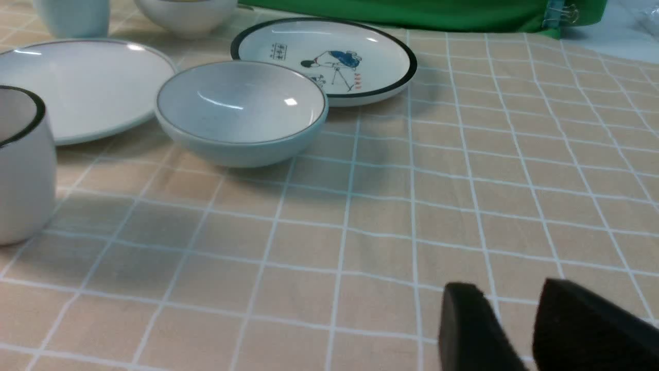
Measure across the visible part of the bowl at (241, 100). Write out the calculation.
True size ≈ 12.1 cm
Edges: (156, 114), (327, 114)
Apparent size = 327 - 156 = 171 px
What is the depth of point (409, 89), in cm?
48.2
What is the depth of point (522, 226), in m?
0.339
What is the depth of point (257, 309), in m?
0.266
